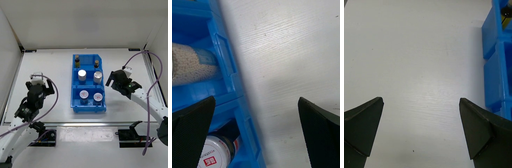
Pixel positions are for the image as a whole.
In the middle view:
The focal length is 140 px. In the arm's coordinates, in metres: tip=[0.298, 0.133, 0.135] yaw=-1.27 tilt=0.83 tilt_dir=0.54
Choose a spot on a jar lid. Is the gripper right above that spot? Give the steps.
Jar lid: pixel (214, 159)
Going straight down, the gripper lands at: (275, 88)
Gap right in the image ≈ -0.072 m
Gap up in the image ≈ -0.097 m
Image right, in the arm's axes = (cos(yaw), sin(yaw)) = (cos(-1.27), sin(-1.27)) = (0.296, -0.955)
Image up, in the arm's axes = (-sin(yaw), cos(yaw)) = (0.955, 0.296)
Move = gap right × image right + gap up × image up = -0.072 × (0.296, -0.955) + (-0.097) × (0.955, 0.296) = (-0.114, 0.040) m
Target = tip + move = (0.298, 0.133) + (-0.114, 0.040) = (0.184, 0.173) m
Length of the move = √((-0.114)² + 0.040²) = 0.121 m
Lined up (within 0.02 m)? 0.121 ≥ 0.02, so no
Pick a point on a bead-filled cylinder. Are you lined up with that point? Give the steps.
Bead-filled cylinder: pixel (187, 65)
Going straight down, the gripper lands at: (275, 88)
Gap right in the image ≈ -0.093 m
Gap up in the image ≈ 0.038 m
Image right, in the arm's axes = (cos(yaw), sin(yaw)) = (cos(-1.27), sin(-1.27)) = (0.296, -0.955)
Image up, in the arm's axes = (-sin(yaw), cos(yaw)) = (0.955, 0.296)
Move = gap right × image right + gap up × image up = -0.093 × (0.296, -0.955) + 0.038 × (0.955, 0.296) = (0.009, 0.100) m
Target = tip + move = (0.298, 0.133) + (0.009, 0.100) = (0.307, 0.233) m
Length of the move = √(0.009² + 0.100²) = 0.100 m
Lined up (within 0.02 m)? 0.100 ≥ 0.02, so no
